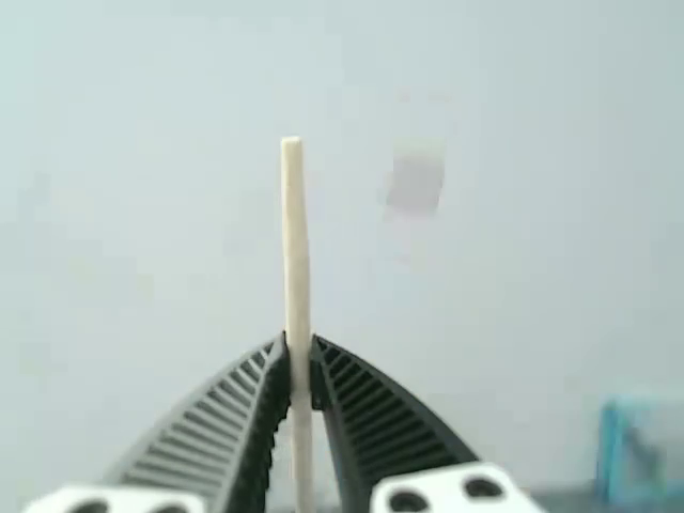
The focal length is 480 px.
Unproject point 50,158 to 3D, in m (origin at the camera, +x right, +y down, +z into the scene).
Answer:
(-0.258, -0.089, 0.432)

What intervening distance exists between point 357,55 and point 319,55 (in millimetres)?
38

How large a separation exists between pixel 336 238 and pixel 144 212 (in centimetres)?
18.7

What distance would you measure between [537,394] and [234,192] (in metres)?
0.43

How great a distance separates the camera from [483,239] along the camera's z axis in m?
0.54

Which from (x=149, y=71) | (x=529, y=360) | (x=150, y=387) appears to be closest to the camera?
(x=149, y=71)

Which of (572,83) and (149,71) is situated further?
(572,83)

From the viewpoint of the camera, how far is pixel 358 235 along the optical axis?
504mm

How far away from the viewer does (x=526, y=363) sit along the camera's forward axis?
58.1 centimetres

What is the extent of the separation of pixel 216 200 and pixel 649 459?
2.079 ft

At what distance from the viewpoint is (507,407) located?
58.9 centimetres

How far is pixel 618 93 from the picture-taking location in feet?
1.74

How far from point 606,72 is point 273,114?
1.184 feet

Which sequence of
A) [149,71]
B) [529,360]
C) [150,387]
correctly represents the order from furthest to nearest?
[529,360]
[150,387]
[149,71]

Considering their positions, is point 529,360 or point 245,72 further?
point 529,360

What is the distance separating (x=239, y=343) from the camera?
19.81 inches

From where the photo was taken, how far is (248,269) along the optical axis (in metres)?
0.49

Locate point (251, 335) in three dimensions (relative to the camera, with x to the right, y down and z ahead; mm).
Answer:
(-92, 80, 500)

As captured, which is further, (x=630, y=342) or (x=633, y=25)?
(x=630, y=342)

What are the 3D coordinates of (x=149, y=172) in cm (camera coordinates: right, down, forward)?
(-17.8, -7.9, 44.9)

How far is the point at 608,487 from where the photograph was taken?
2.050 feet

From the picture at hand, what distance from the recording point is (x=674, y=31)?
527mm

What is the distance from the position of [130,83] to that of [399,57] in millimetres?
251
